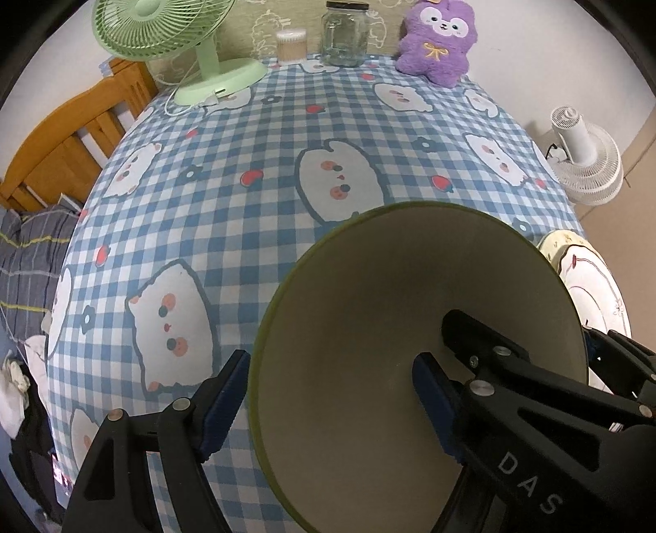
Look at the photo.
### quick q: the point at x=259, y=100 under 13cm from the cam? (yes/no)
No.

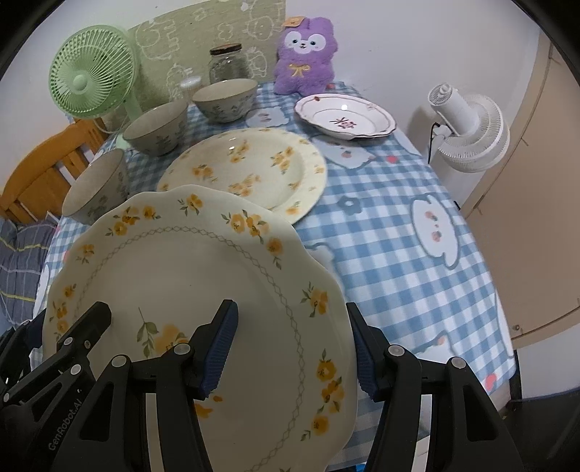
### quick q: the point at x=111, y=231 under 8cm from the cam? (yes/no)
No.

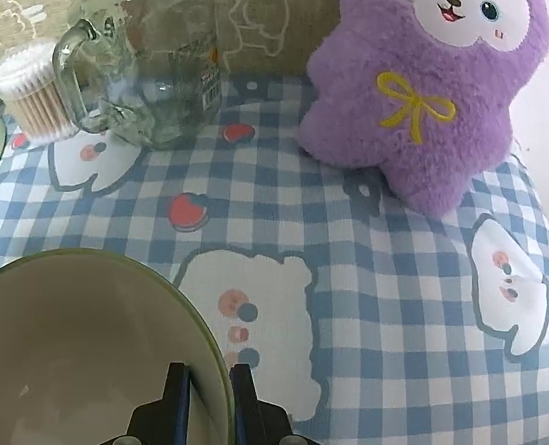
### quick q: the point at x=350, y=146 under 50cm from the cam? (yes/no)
Yes.

